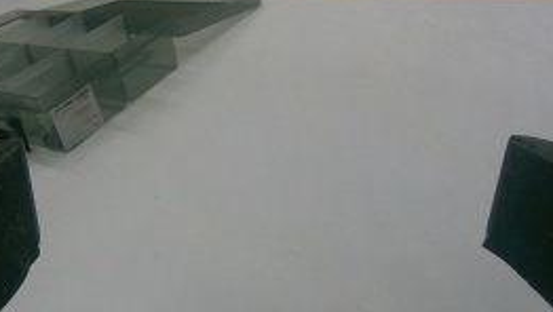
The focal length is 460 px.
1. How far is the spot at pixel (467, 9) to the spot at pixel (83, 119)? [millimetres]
306 millimetres
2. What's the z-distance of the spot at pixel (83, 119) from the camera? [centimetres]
28.5 centimetres
